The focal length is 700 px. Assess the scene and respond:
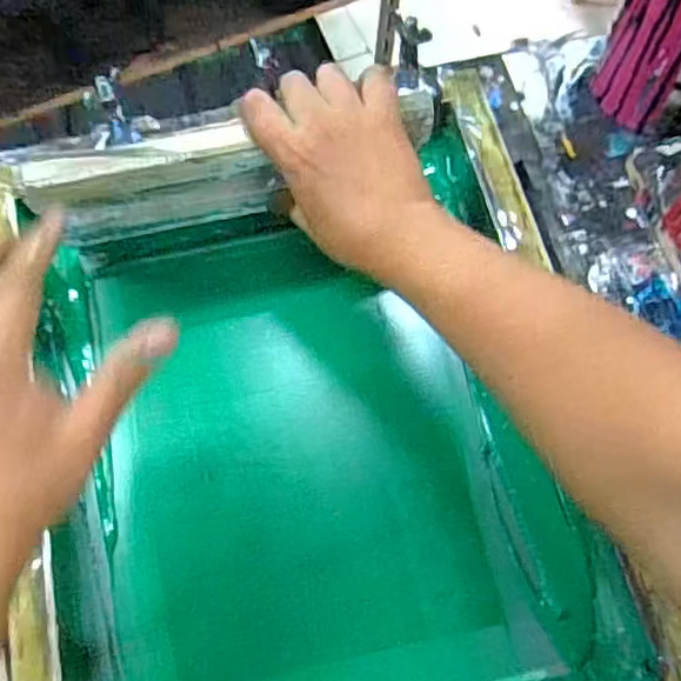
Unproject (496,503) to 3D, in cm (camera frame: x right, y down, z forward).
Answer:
(10.7, 11.4, 47.9)

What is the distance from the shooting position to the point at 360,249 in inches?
17.20

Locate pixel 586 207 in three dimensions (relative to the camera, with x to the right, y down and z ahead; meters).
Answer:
(0.196, -0.102, 0.598)

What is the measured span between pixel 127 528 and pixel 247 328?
175 mm

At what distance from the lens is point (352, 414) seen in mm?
513

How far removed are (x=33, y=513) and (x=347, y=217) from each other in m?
0.248

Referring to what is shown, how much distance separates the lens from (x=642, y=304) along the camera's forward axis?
554mm

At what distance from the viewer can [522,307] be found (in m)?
0.373

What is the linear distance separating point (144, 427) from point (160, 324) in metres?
0.179

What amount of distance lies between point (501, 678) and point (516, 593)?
0.055 meters

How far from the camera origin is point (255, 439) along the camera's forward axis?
50.2cm

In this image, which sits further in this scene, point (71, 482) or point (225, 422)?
point (225, 422)

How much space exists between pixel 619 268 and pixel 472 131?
15.6cm

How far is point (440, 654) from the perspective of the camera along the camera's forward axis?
435 mm

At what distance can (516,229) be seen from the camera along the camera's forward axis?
1.765 feet

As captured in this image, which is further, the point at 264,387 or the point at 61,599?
the point at 264,387

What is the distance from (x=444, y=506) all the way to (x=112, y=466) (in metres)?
0.236

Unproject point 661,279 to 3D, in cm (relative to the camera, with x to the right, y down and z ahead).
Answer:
(24.3, -4.2, 55.9)

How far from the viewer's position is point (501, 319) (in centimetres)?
37.7

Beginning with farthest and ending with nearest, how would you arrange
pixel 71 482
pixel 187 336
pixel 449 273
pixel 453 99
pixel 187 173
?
pixel 453 99
pixel 187 336
pixel 187 173
pixel 449 273
pixel 71 482

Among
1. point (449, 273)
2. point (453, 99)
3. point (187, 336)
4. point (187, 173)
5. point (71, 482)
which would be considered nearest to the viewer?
point (71, 482)

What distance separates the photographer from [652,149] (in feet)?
2.004
